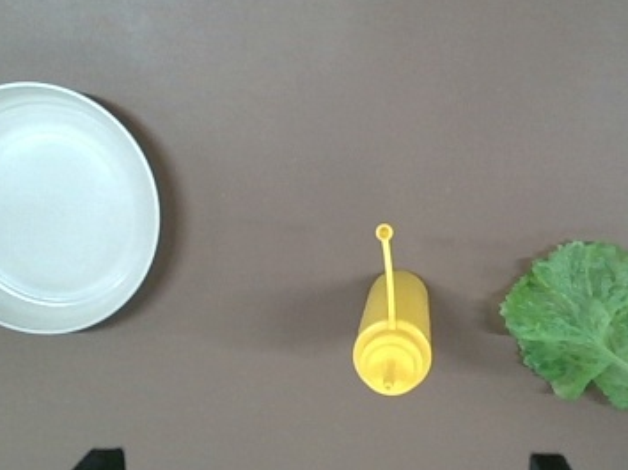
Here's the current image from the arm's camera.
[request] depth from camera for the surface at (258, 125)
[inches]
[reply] 21.4 inches
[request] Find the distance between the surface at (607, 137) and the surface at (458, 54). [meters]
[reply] 0.131 meters
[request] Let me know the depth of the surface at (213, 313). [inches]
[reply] 22.6 inches
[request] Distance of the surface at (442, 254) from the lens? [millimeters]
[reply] 539 millimeters
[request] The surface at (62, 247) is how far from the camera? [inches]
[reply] 22.7 inches
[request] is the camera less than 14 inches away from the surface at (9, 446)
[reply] nope
